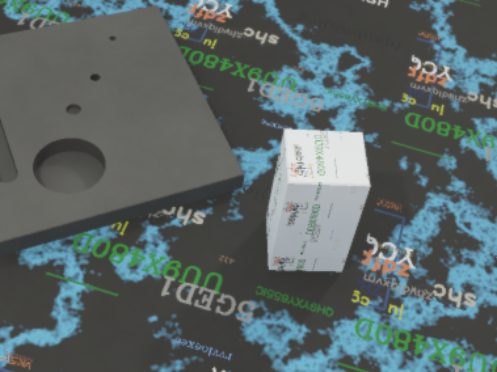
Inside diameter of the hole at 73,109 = 0.9 centimeters
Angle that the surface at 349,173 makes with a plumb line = 90 degrees
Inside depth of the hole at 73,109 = 0.3 centimeters
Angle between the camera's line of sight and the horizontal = 52 degrees
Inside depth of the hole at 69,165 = 1.2 centimeters
